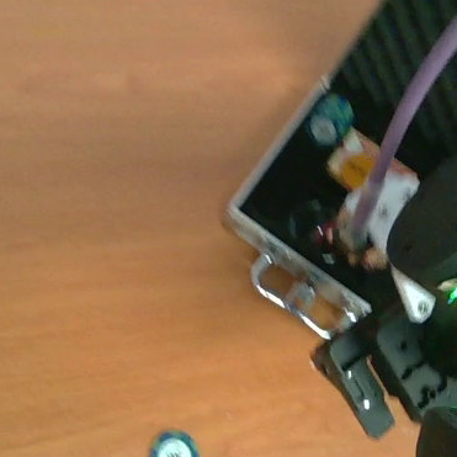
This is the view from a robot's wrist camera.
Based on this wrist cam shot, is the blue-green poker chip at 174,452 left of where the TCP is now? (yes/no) yes
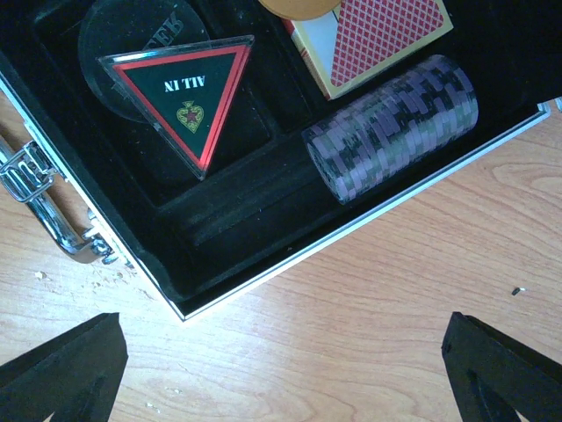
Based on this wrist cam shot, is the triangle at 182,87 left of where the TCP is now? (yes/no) yes
